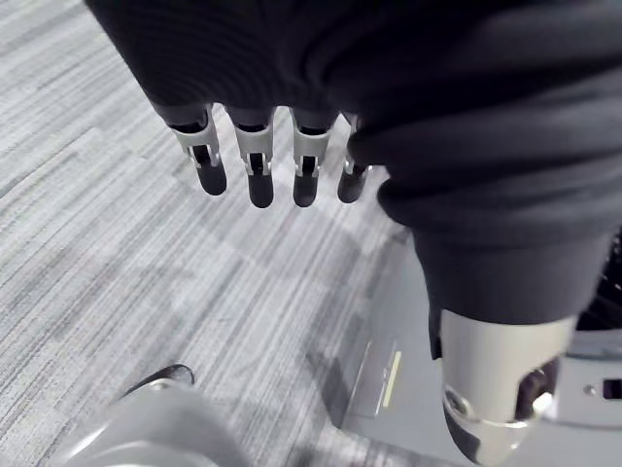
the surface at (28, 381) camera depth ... 43.0 centimetres
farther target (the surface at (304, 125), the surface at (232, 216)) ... the surface at (232, 216)
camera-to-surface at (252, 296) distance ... 57.9 centimetres
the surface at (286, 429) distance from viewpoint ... 51.3 centimetres
